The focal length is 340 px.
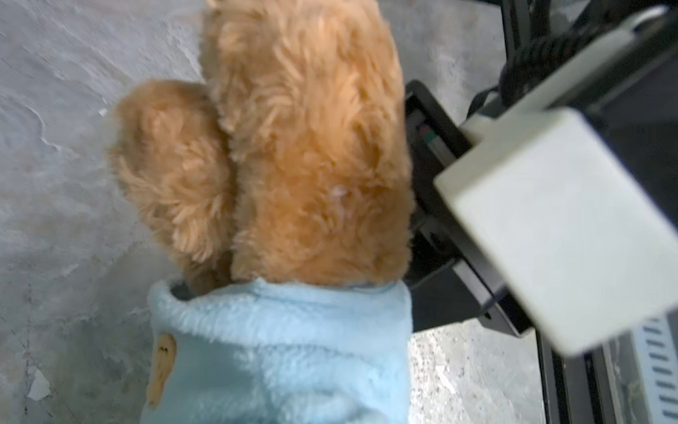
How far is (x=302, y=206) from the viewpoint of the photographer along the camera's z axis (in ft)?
0.281

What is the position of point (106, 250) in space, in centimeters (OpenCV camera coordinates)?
(-20.6, 3.2, 27.5)

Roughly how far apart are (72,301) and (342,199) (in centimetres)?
28.5

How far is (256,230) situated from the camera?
3.40 inches

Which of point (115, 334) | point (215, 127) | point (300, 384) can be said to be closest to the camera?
point (300, 384)

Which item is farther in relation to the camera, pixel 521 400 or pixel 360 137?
pixel 521 400

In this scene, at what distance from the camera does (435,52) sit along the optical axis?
1.533 ft

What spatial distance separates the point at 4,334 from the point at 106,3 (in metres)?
0.375

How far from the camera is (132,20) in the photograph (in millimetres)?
397

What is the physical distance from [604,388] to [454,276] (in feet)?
0.966

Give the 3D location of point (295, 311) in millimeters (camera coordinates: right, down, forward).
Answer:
(-12, 24, 84)

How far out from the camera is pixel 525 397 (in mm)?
296

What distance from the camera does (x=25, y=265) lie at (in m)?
0.256

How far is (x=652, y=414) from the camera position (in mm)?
309

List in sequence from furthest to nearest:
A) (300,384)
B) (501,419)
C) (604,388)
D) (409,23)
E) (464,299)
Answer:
(409,23)
(604,388)
(501,419)
(464,299)
(300,384)

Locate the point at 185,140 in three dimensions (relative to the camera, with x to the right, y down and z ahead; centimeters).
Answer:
(-4.7, -2.0, 9.8)

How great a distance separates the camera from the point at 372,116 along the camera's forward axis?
8.6 centimetres

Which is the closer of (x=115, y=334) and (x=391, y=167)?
(x=391, y=167)

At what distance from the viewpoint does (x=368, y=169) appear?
8.8 centimetres

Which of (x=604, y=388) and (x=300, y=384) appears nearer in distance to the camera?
(x=300, y=384)

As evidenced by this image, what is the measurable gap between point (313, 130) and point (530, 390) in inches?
12.49

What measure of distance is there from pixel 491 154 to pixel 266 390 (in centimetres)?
6.7

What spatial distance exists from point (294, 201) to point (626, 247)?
0.203ft
